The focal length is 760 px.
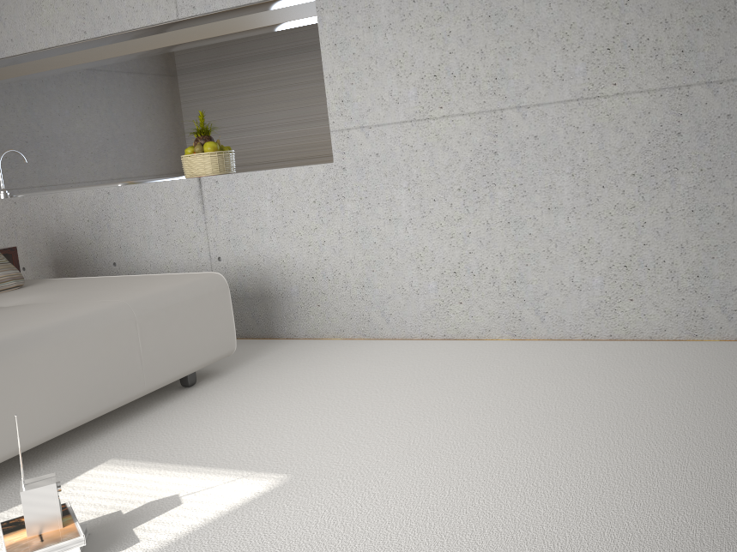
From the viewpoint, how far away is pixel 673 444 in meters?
2.44

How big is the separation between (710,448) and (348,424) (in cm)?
130

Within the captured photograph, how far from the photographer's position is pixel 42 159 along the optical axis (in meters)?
7.73

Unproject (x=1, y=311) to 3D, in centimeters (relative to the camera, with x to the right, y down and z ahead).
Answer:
(-162, 15, 342)

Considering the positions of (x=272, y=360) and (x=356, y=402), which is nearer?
(x=356, y=402)

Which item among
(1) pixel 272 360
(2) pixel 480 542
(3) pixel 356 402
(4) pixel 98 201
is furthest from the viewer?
(4) pixel 98 201

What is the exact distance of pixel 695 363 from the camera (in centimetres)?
322

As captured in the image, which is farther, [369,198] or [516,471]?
[369,198]

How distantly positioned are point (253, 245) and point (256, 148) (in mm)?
4937

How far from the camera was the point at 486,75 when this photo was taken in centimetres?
375

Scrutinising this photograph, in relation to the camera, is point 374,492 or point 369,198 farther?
point 369,198

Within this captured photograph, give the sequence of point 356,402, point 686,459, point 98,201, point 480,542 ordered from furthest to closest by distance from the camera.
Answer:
point 98,201 > point 356,402 > point 686,459 > point 480,542

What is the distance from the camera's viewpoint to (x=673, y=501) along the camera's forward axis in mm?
2078

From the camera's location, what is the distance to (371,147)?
162 inches

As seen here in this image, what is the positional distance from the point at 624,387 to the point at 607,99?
1.38 meters

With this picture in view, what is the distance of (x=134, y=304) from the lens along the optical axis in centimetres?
335

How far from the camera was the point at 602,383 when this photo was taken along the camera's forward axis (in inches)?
122

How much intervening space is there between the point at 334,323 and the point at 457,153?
1.24 m

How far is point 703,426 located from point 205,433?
1.86 meters

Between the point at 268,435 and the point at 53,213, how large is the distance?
10.0 feet

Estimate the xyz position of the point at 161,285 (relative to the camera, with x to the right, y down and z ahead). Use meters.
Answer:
(-0.99, 0.04, 3.68)

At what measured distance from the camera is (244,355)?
14.1ft

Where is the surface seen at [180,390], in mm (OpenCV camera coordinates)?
(-908, 552, 3739)
